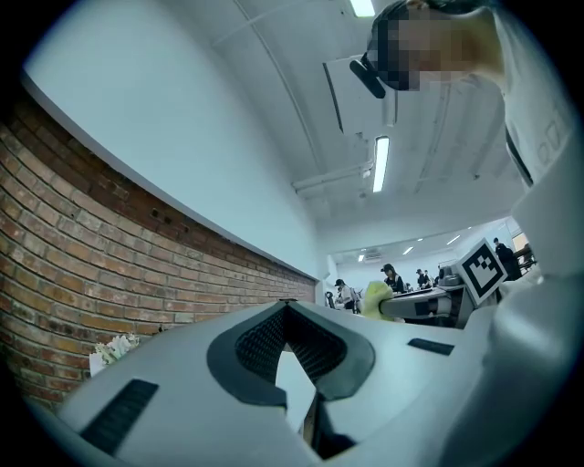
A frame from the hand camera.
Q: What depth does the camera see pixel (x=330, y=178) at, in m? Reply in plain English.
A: It's about 2.23m away.
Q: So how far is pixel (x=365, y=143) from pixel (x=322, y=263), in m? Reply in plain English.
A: Looks like 2.79m.
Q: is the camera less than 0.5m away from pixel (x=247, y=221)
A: no
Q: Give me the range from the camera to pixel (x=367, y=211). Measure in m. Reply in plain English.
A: It's about 3.53m away.
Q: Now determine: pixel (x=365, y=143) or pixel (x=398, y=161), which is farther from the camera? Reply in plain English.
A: Pixel (x=398, y=161).
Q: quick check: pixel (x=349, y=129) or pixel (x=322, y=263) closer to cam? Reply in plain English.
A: Pixel (x=349, y=129) is closer.
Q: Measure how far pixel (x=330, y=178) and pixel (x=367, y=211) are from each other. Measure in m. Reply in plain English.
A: About 1.96m, straight-line.
